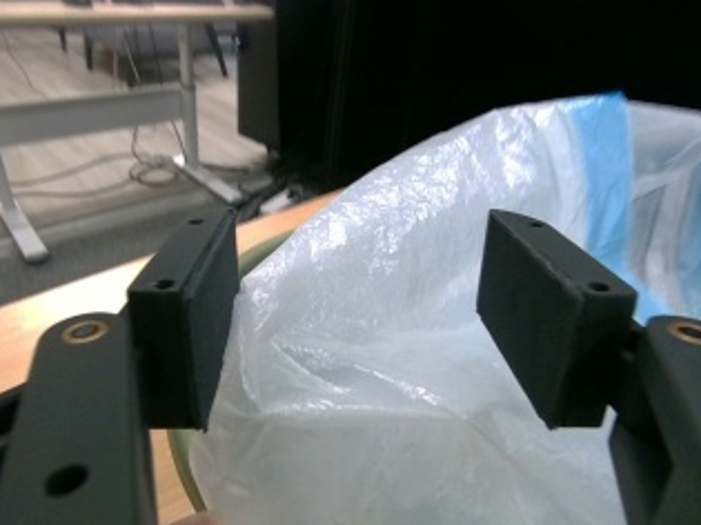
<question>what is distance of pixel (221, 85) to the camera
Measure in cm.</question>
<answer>about 329.7 centimetres</answer>
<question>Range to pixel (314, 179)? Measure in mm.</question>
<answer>about 2000 millimetres</answer>
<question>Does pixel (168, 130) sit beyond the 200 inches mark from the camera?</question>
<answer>no</answer>
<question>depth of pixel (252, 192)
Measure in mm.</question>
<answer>about 2064 millimetres</answer>
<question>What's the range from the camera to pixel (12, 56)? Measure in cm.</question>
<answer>about 326.3 centimetres</answer>
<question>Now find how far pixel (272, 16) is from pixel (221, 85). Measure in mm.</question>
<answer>about 1853 millimetres</answer>
